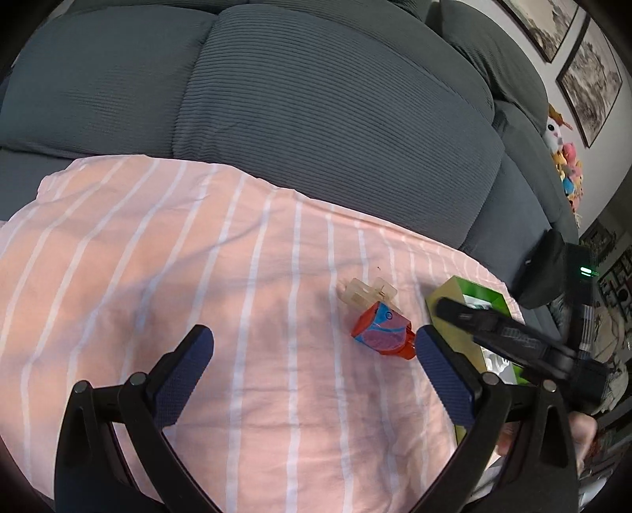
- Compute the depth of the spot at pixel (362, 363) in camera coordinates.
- Approximately 0.264 m.
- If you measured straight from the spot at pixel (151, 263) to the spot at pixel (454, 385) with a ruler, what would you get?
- ~0.283 m
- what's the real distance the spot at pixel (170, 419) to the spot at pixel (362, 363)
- Approximately 0.238 m.
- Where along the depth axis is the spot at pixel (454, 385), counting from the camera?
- I'd estimate 0.069 m.
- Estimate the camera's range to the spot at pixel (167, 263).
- About 0.238 m.
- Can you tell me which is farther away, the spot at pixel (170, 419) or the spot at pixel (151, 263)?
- The spot at pixel (151, 263) is further.
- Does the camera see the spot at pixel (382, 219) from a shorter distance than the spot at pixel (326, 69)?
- no
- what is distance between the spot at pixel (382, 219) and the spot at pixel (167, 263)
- About 0.363 m.
